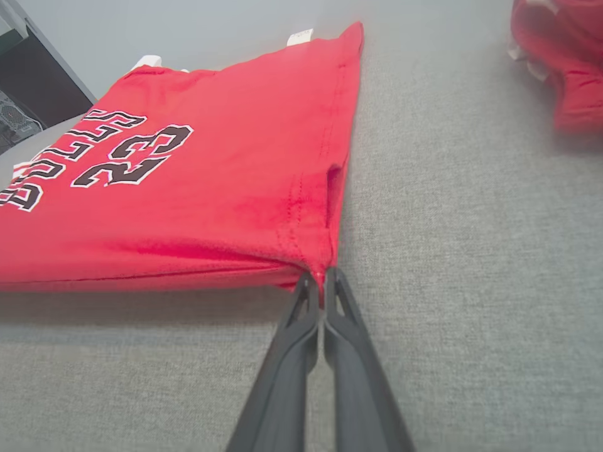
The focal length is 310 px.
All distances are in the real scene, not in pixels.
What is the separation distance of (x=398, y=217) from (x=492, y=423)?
0.094 m

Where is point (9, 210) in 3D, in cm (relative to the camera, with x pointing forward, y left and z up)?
(23.1, 21.2, 1.1)

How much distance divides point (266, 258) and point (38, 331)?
0.597 feet

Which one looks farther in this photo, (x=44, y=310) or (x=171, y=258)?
(x=44, y=310)

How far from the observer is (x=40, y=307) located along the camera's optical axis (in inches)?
8.37

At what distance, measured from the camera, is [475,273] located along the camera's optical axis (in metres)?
0.127

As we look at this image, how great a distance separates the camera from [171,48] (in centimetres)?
75.8

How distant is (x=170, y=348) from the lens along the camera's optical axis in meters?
0.158

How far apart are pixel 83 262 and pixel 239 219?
8.3 cm

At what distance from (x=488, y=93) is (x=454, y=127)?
38 mm

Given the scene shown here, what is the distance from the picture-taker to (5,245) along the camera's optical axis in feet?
0.643

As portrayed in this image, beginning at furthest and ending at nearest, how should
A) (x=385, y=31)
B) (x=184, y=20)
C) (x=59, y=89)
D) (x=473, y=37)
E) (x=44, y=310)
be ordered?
(x=59, y=89) > (x=184, y=20) > (x=385, y=31) > (x=473, y=37) > (x=44, y=310)

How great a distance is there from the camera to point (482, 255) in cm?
13.0

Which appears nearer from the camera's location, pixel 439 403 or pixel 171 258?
pixel 439 403

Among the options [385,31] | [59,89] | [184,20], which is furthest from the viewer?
[59,89]

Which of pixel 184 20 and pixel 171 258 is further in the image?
pixel 184 20

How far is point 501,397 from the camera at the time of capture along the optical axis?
10.1 centimetres

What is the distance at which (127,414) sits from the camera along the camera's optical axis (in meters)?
0.149

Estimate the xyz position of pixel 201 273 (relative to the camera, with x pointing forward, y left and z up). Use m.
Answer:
(0.142, 0.046, -0.022)

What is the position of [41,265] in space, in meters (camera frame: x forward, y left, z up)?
(0.171, 0.142, -0.022)

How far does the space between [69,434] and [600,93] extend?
0.996 feet

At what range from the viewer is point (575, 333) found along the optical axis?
0.340 ft

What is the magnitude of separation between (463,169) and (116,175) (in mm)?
240
